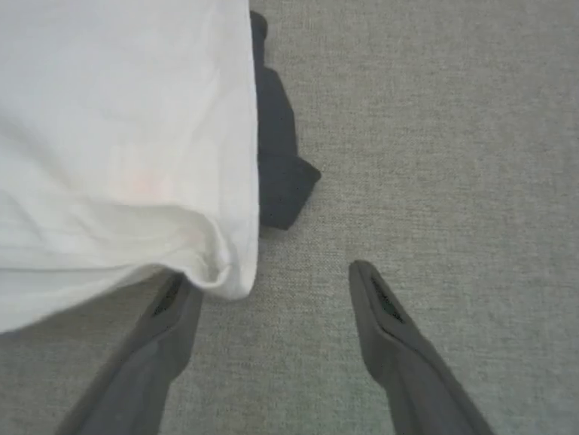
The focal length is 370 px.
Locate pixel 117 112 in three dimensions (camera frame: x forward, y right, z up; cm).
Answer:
(15.5, -7.4, 4.5)

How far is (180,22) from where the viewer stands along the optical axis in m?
0.174

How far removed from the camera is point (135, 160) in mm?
146

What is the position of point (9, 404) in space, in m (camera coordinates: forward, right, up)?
(0.121, -0.101, -0.068)

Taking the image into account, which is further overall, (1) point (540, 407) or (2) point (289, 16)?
(2) point (289, 16)

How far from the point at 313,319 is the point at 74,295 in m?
0.090

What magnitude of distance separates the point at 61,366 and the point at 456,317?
0.143 m

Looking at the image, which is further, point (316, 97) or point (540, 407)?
point (316, 97)

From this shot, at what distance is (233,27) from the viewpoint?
17.2 centimetres

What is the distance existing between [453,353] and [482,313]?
0.018m

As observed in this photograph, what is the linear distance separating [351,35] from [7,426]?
21.1cm

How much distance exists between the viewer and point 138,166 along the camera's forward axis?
0.475 ft

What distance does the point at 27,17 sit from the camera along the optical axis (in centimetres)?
17.3

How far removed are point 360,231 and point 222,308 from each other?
5.9 centimetres

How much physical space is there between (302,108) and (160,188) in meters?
0.069

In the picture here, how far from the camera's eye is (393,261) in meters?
0.137

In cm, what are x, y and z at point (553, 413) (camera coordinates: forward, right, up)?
(12.2, 8.6, -6.4)

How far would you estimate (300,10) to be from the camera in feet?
0.593

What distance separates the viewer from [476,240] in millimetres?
141

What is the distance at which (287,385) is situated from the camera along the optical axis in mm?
124

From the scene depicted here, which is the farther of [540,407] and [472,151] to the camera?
[472,151]
